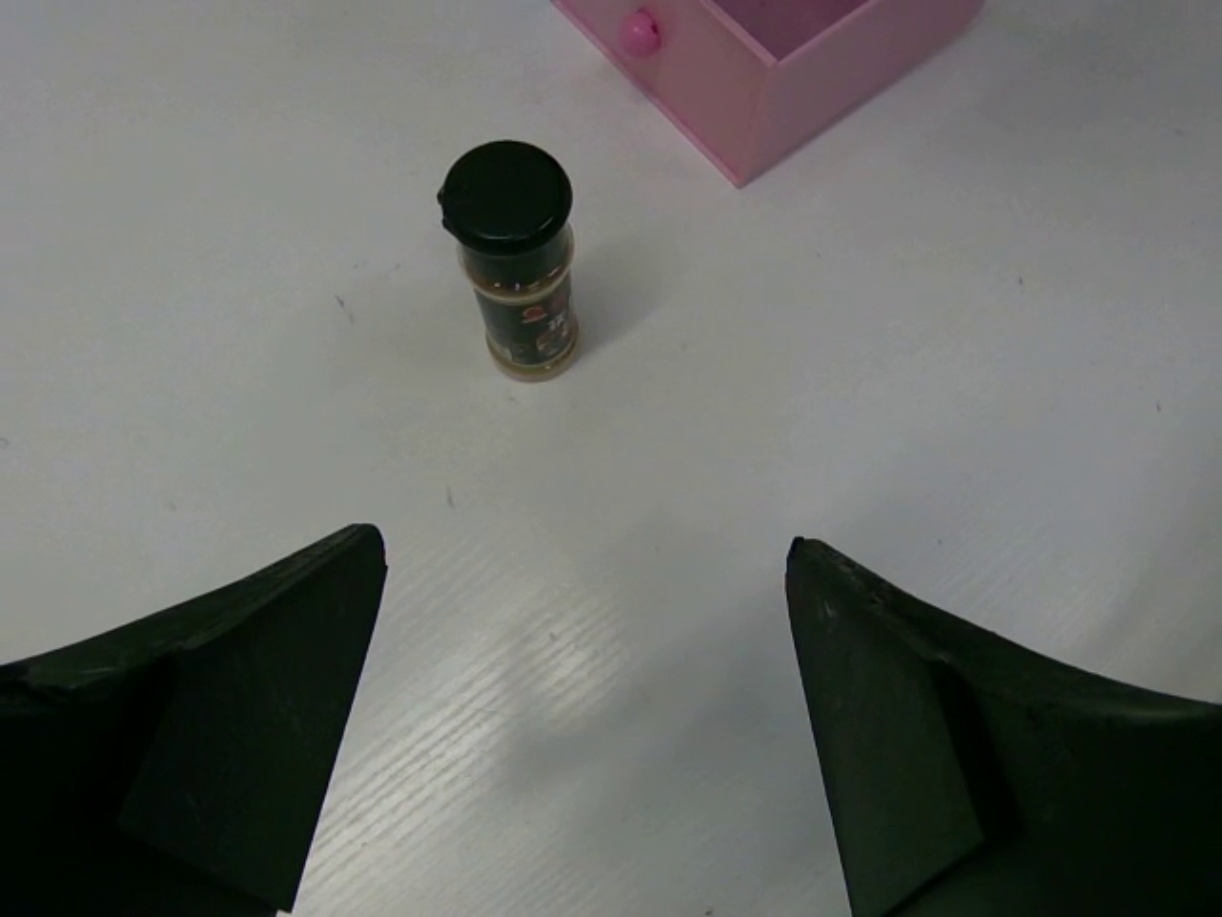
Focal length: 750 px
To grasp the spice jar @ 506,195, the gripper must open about 0.037 meters.
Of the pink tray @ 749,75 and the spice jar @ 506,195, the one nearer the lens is the spice jar.
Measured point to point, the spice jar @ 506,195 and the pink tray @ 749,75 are 0.131 meters apart.
